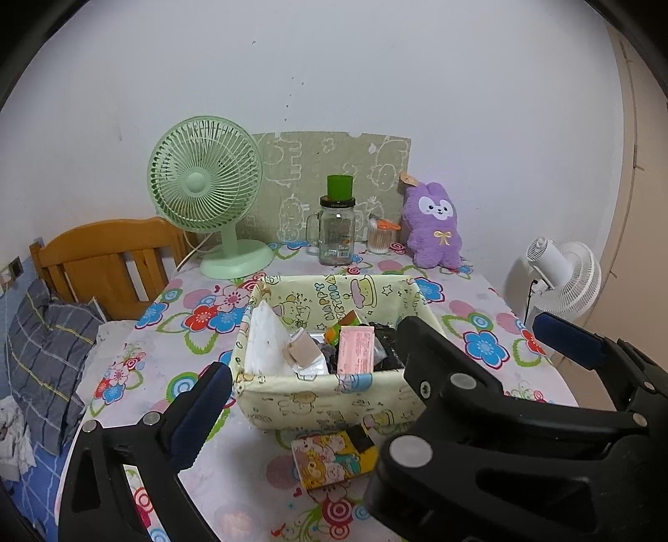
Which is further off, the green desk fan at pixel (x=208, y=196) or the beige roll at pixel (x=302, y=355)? green desk fan
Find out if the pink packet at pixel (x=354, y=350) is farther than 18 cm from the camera yes
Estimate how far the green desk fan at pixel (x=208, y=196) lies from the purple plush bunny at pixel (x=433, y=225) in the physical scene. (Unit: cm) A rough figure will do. 46
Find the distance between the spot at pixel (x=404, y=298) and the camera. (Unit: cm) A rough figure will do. 32
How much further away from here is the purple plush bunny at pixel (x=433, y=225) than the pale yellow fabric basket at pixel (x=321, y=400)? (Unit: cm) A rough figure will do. 33
